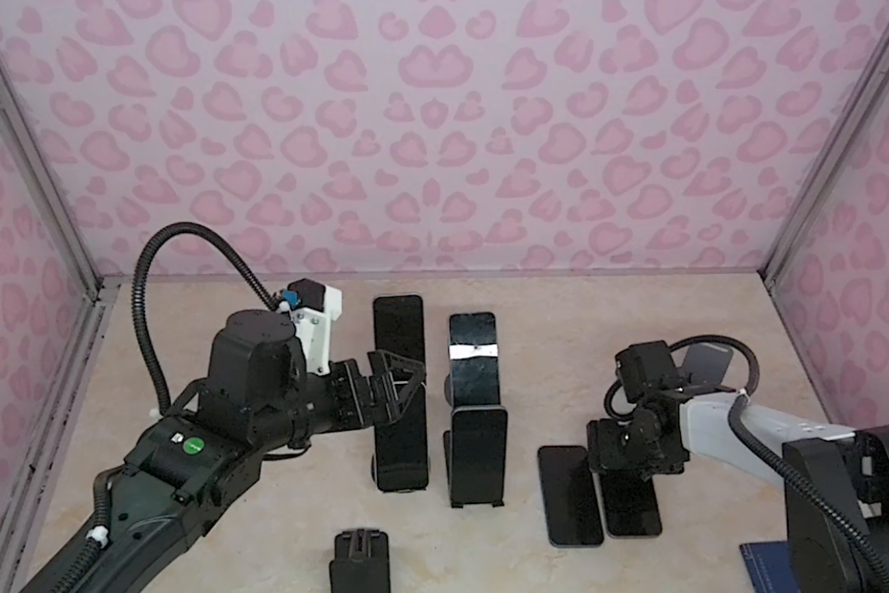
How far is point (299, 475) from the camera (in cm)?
99.1
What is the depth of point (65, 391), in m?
1.115
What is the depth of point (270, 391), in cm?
57.9
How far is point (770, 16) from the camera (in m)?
0.931
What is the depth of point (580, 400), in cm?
107.2
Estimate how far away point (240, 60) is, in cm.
96.8
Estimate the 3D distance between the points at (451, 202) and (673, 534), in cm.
59.2
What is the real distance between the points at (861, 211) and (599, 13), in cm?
50.0
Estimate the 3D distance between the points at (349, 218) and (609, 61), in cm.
45.4
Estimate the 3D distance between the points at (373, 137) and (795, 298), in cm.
77.5
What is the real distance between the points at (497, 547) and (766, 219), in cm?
72.9
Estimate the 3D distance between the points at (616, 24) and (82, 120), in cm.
75.0
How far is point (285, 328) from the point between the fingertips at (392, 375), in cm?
19.3
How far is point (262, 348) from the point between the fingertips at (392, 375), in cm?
21.7
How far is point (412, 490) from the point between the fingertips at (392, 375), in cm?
25.9
